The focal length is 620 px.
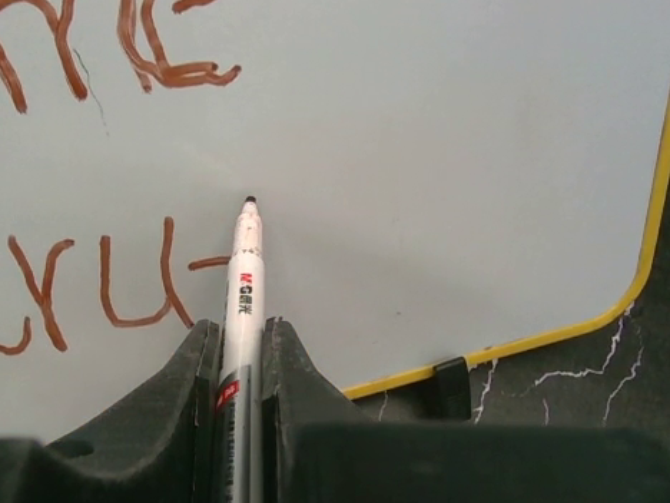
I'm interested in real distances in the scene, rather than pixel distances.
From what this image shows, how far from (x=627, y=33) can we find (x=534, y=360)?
0.145 meters

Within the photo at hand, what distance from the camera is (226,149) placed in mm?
186

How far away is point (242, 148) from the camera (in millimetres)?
187

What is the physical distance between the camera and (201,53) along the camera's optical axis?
17.1cm

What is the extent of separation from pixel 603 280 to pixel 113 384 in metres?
0.194

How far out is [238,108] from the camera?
182mm

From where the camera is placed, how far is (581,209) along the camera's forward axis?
23.8 cm

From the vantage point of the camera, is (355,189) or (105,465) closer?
(105,465)

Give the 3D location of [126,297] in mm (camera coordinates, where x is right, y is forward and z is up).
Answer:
(-69, 199, -15)

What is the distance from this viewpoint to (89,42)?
0.160m

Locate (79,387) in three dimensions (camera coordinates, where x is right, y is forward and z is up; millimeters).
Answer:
(-90, 209, -48)

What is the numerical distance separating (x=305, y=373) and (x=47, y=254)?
0.115m

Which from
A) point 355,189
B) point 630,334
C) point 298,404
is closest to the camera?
point 298,404

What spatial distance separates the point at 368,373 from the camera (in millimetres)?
246

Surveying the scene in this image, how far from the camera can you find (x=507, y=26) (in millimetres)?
196

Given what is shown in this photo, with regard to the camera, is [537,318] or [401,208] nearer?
[401,208]

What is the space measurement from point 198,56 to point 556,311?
0.173m

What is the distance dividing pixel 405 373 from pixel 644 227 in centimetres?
10.8

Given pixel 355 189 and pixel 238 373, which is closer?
pixel 238 373

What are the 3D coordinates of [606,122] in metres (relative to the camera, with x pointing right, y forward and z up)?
(0.092, 0.222, 0.044)

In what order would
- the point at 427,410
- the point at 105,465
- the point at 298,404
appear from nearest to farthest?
the point at 105,465 → the point at 298,404 → the point at 427,410

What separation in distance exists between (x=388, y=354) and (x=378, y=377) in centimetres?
1.1

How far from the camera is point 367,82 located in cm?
19.0
